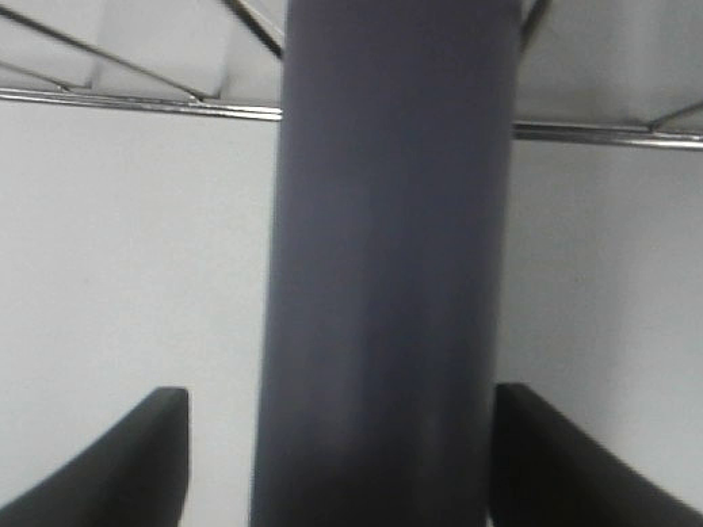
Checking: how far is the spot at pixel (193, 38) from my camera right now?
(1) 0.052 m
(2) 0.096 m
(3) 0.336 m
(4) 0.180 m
4
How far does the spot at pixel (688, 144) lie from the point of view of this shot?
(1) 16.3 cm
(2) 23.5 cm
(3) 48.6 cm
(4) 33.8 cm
1
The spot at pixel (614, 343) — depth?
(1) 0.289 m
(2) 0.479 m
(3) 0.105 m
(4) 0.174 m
4
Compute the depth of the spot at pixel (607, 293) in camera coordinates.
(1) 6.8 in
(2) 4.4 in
1
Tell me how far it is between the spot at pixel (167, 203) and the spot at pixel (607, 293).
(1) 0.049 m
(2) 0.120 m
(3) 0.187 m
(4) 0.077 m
2
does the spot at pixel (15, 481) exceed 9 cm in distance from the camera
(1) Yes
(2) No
1
